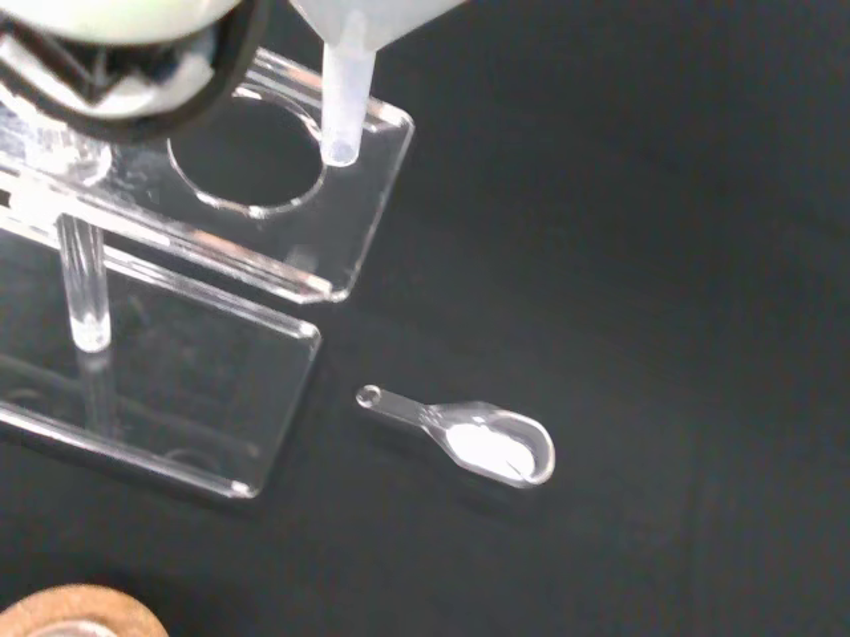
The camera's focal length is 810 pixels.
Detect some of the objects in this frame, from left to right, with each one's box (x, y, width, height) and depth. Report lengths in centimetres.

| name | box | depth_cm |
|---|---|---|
| clear acrylic stand | [0, 50, 413, 448] | 38.6 |
| clear plastic scoop | [356, 385, 199, 103] | 41.9 |

